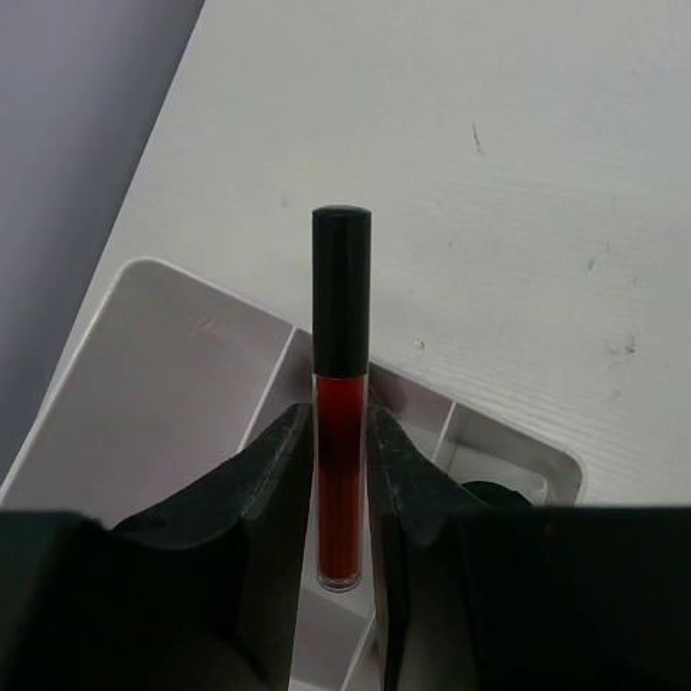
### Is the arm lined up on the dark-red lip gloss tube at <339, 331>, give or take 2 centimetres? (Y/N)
N

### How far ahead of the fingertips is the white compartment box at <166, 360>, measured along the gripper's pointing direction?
3.5 centimetres

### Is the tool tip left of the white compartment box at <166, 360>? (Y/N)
N

